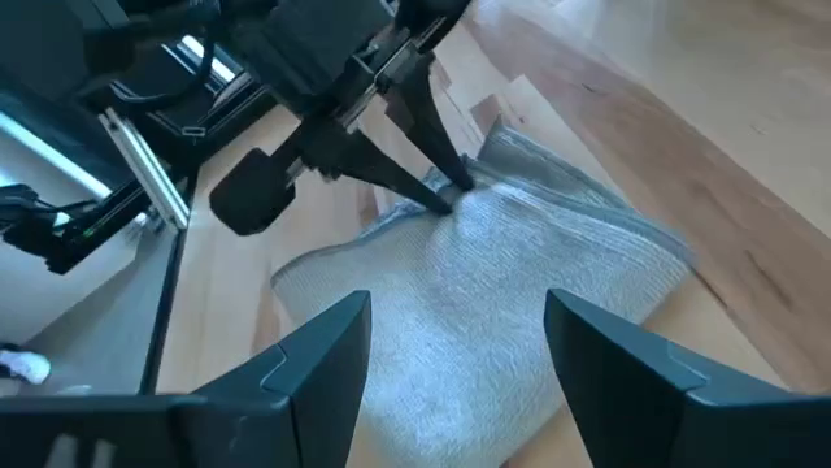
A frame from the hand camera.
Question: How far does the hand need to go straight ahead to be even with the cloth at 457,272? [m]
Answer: 0.110 m

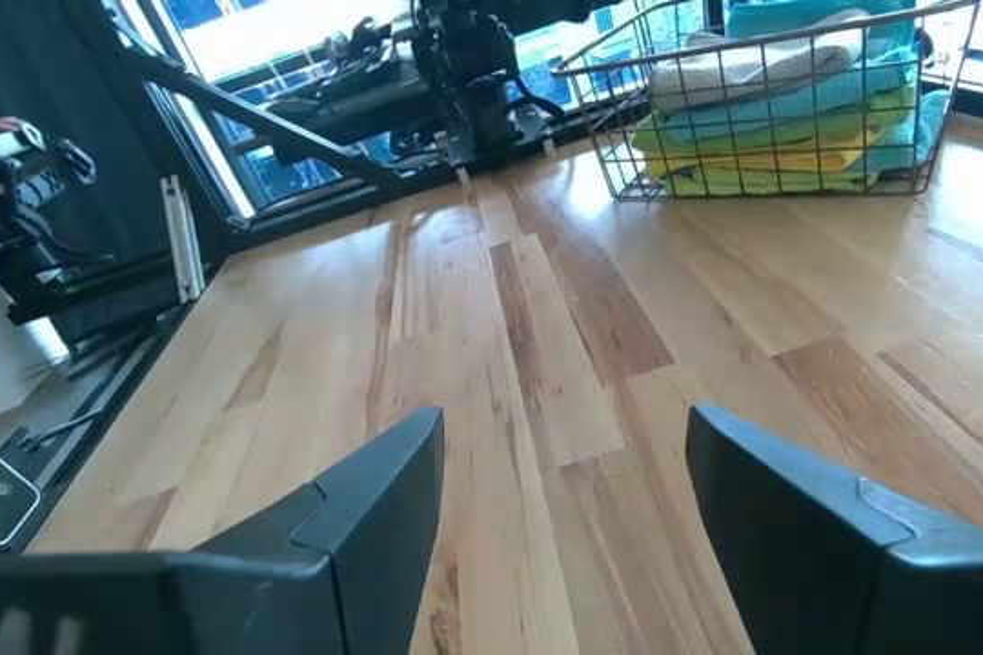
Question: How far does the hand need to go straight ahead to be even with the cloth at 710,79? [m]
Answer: 0.369 m

